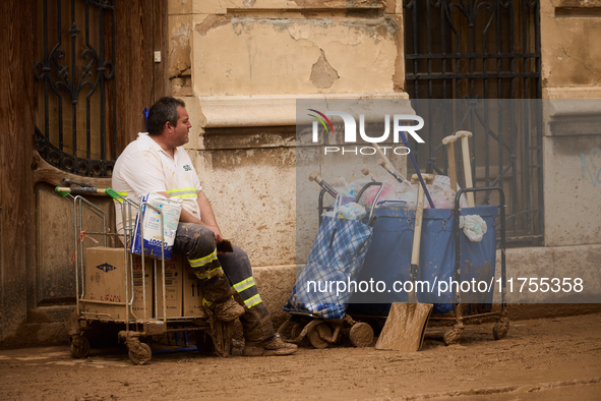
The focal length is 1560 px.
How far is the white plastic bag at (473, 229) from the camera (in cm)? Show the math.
Edge pixels: (459, 227), (487, 227)
Real size ≈ 20.3 cm
Size in the image = 487 - 459 = 28 px
Distance from the camera = focal length × real size / size in the image = 1560 × 20.3 / 28 = 1131.0 cm
